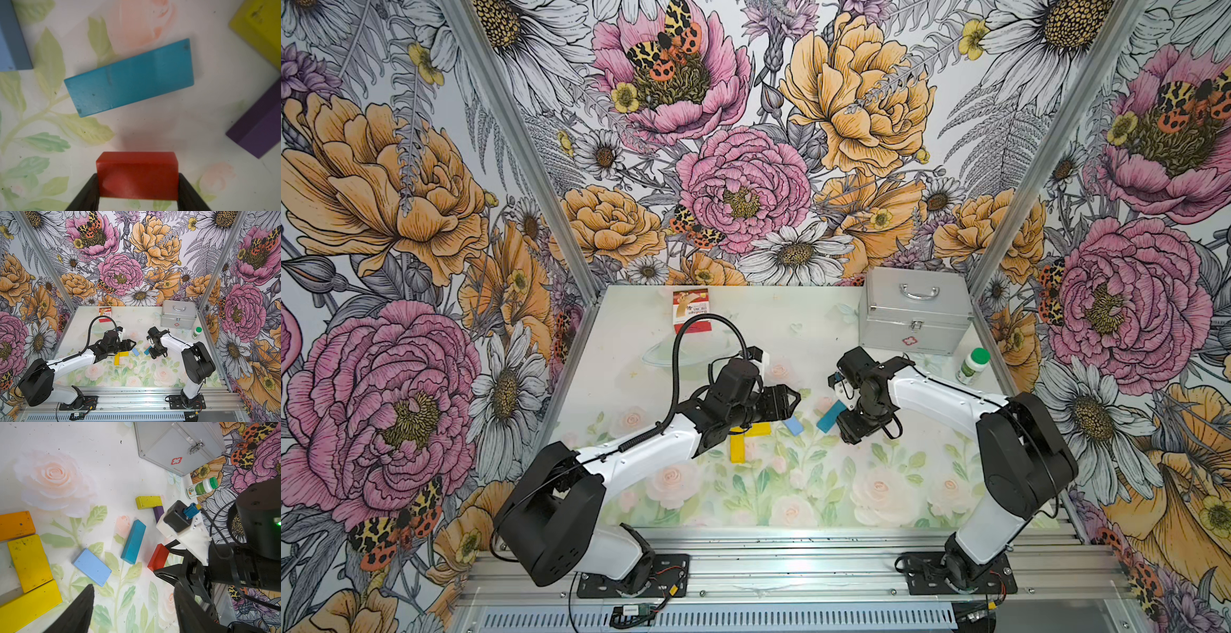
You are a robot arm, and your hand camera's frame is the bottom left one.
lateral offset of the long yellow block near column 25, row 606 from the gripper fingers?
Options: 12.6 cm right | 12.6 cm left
12.6 cm left
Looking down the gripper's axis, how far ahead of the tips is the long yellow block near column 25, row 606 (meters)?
0.019 m
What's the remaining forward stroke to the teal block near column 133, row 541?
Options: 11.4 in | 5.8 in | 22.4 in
5.8 in
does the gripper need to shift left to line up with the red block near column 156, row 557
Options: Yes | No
No
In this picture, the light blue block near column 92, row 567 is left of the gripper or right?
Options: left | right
left
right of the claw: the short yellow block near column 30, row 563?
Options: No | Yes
No
